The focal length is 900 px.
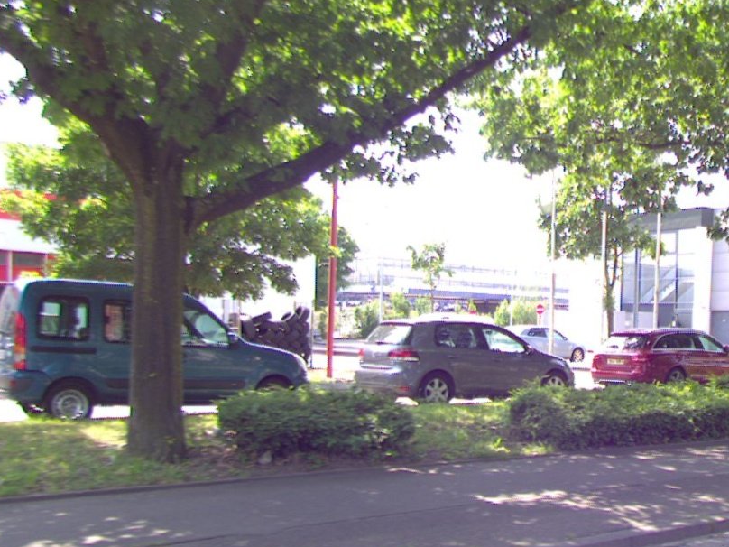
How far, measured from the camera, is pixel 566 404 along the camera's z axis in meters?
10.7

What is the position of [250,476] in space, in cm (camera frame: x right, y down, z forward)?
(-103, 180, 845)

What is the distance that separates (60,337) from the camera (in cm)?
1160

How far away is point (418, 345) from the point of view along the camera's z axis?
14.2 metres

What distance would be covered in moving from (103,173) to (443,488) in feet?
15.7

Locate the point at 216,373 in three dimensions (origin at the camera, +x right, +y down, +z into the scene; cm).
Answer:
(-190, 130, 1243)

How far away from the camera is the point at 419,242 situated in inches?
2344

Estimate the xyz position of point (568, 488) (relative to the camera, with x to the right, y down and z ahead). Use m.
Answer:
(1.88, 1.91, 7.98)

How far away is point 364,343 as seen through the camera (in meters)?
15.2

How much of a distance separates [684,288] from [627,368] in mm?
32635

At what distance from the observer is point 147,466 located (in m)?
8.35

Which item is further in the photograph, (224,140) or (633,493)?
(224,140)

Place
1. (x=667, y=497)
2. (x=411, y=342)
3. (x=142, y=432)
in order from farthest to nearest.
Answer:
1. (x=411, y=342)
2. (x=142, y=432)
3. (x=667, y=497)

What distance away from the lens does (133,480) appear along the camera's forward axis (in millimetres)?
7915

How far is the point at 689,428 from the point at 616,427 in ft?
4.71

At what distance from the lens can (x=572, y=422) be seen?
10.4 meters

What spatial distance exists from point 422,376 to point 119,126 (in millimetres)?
6464

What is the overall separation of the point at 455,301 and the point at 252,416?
63.7 m

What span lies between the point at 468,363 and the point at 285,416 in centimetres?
611

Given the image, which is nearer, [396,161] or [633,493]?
[633,493]

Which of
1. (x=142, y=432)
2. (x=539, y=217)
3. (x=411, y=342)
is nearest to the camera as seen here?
(x=142, y=432)

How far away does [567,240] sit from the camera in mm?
31398

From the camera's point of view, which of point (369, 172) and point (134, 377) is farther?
point (369, 172)
